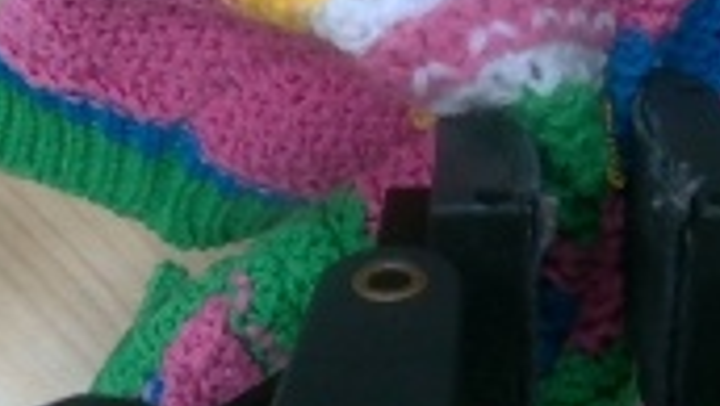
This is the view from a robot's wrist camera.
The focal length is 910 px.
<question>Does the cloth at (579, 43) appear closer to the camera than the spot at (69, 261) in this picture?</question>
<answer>Yes.</answer>
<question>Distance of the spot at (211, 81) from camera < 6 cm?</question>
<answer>No.</answer>
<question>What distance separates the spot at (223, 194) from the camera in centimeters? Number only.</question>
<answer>15.0</answer>
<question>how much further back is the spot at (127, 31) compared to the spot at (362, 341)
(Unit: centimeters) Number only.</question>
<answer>6.5</answer>
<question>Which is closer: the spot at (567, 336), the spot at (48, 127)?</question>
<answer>spot at (567, 336)</answer>
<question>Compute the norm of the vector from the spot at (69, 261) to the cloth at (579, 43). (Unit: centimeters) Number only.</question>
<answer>15.4</answer>
